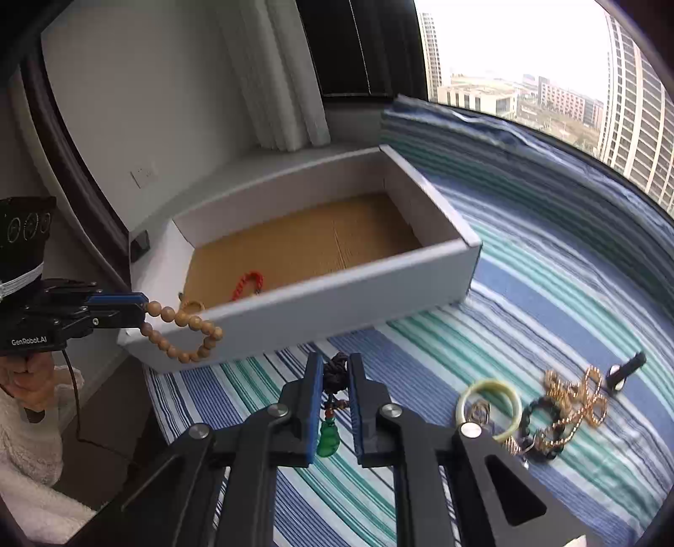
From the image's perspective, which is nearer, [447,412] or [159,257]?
[447,412]

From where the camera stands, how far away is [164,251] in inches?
16.08

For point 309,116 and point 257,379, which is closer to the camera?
point 257,379

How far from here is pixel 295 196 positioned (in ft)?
1.624

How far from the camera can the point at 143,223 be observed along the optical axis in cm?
77.1

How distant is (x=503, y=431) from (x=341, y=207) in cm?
46.9

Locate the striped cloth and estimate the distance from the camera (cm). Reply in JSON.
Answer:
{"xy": [548, 295], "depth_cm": 28.8}

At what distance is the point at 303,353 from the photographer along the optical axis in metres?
0.322

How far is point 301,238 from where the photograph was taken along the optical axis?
46.5cm

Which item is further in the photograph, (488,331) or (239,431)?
(488,331)

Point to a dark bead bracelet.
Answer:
(544, 428)

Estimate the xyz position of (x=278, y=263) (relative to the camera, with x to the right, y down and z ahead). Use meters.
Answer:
(-0.097, -0.043, 0.435)

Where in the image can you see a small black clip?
(624, 369)

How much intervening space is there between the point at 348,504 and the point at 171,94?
1.170 m

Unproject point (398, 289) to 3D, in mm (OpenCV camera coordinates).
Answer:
(71, 1, 280)

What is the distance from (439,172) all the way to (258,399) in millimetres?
593

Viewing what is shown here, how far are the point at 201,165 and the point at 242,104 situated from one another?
30.2cm

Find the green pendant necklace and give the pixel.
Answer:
[328, 436]

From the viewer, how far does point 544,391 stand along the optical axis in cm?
21.5

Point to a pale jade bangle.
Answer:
[491,406]

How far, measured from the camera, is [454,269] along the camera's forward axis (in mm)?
272

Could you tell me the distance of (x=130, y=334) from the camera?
0.887 ft
